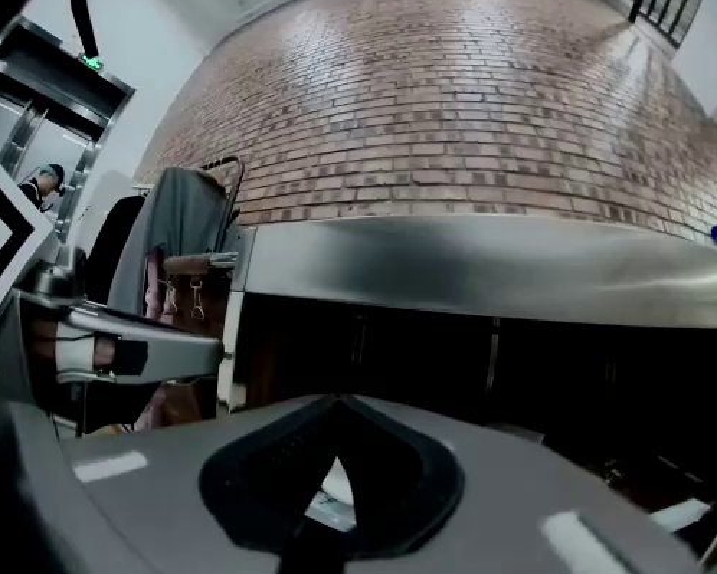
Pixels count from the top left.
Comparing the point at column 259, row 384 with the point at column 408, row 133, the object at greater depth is the point at column 408, row 133.
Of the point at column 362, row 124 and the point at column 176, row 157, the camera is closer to the point at column 362, row 124.
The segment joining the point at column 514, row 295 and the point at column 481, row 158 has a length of 0.735 m.
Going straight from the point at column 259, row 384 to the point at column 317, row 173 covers 0.805 m.
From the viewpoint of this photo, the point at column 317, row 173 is 0.801 m away.
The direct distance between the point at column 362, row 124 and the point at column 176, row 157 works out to 1.598 m.
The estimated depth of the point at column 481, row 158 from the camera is 0.634 m.
